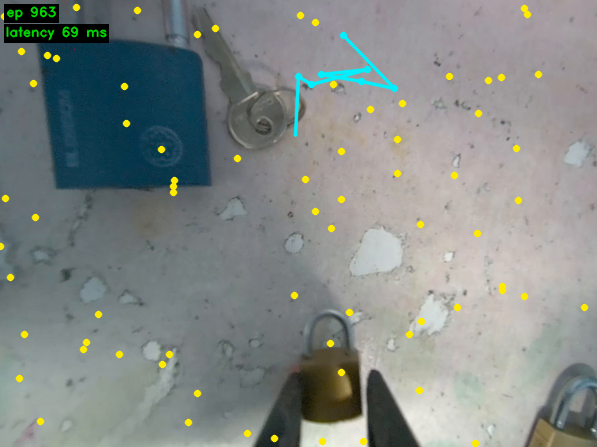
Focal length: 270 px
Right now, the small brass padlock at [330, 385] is 0.8 cm from the gripper tips.
